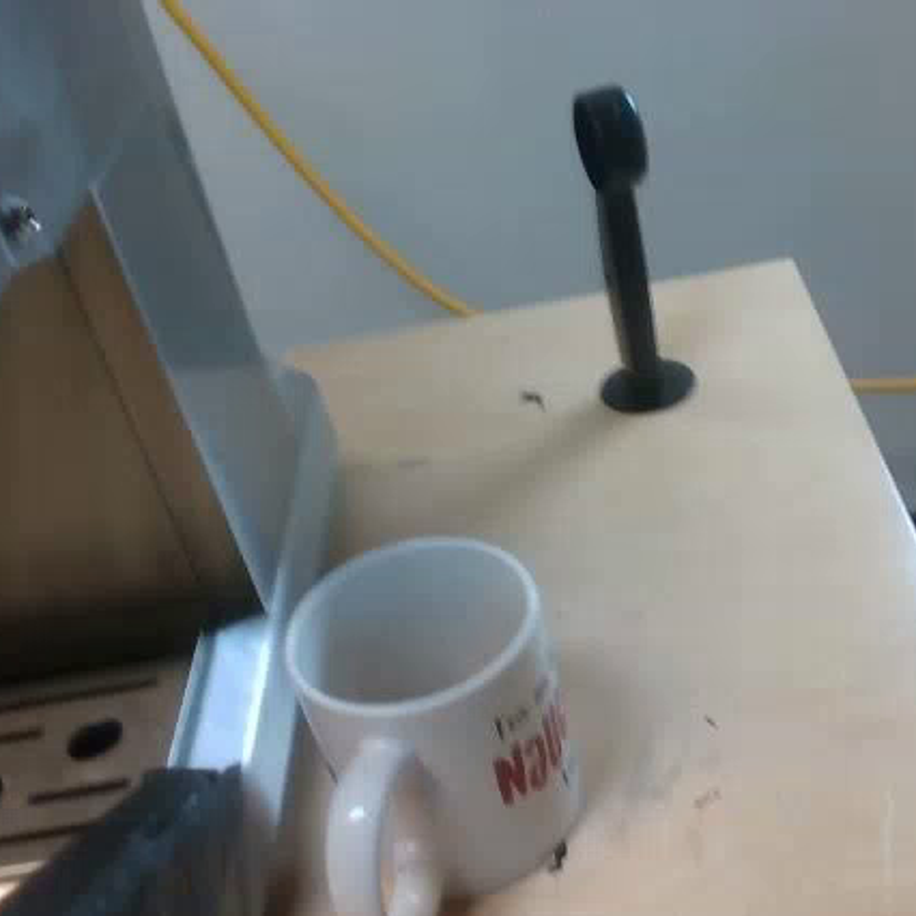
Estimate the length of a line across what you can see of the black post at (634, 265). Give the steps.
True size ≈ 15.9 cm
Edge pixels: (616, 87), (650, 412)
Apparent size = √((650 - 616)² + (412 - 87)²) = 327 px
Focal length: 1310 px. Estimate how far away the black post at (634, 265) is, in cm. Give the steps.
Distance = focal length × true size / apparent size = 1310 × 15.9 / 327 = 63.7 cm
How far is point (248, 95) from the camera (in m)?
1.15
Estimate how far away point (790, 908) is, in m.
0.42
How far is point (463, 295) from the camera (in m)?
1.30
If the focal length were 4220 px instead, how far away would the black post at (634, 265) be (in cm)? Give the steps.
Distance = focal length × true size / apparent size = 4220 × 15.9 / 327 = 205.2 cm
